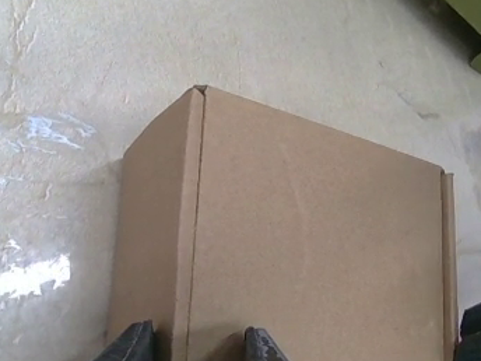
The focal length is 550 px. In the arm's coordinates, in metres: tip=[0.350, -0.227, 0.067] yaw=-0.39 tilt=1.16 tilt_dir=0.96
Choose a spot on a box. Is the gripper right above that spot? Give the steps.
Box: at (271, 220)
Going straight down, the gripper lands at: (199, 339)
Error right in the picture ≈ 0.020 m
Error up in the picture ≈ 0.035 m
Picture right, in the arm's axes = (cos(yaw), sin(yaw)) = (cos(-0.39), sin(-0.39)) = (0.925, -0.380)
Picture up, in the arm's axes = (-sin(yaw), cos(yaw)) = (0.380, 0.925)
Move = error right × picture right + error up × picture up = 0.020 × (0.925, -0.380) + 0.035 × (0.380, 0.925) = (0.032, 0.025) m
New position = tip + move = (0.350, -0.227) + (0.032, 0.025) = (0.382, -0.202) m
Length of the move = √(0.032² + 0.025²) = 0.041 m
Lined up (within 0.02 m)? 0.041 ≥ 0.02, so no
